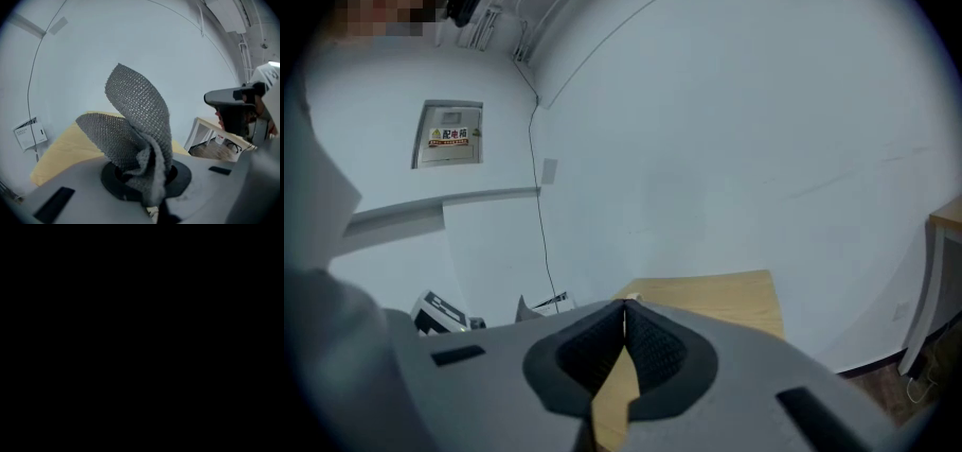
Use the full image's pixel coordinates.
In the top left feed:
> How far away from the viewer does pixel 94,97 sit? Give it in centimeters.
55.2 cm
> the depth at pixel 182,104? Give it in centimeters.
78.0 cm
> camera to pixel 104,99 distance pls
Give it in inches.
22.8 in
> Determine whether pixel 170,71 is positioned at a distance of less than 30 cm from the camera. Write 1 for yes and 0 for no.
0
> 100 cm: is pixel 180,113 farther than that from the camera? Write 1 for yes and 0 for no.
0
